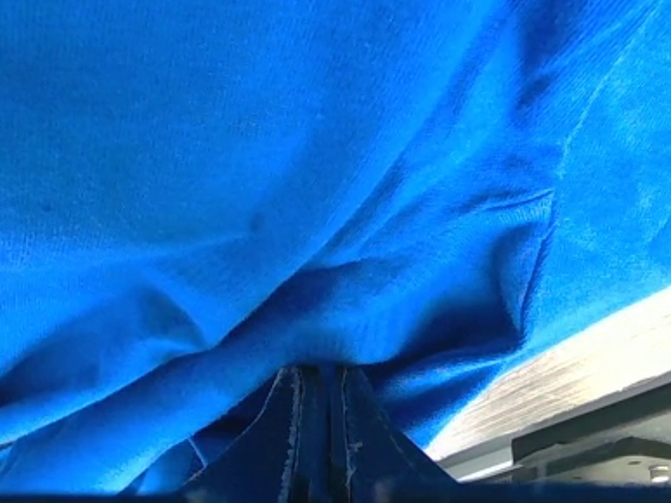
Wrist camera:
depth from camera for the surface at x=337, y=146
11.0 cm.
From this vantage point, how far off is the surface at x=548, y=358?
23.3 cm.
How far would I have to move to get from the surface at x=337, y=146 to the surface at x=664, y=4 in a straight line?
5.3 cm.
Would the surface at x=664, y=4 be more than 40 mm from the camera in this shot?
Yep.
